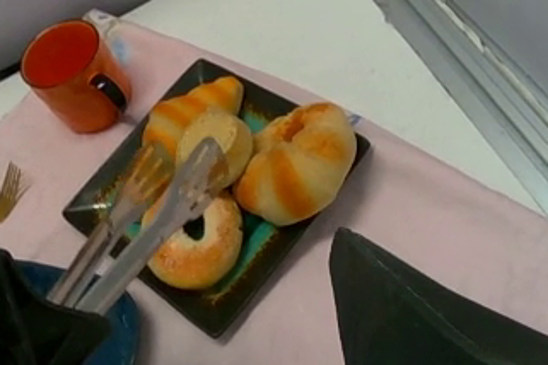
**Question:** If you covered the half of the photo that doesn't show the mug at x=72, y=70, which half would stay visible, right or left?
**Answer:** Left.

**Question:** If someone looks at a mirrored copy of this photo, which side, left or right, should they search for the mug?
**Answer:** Right.

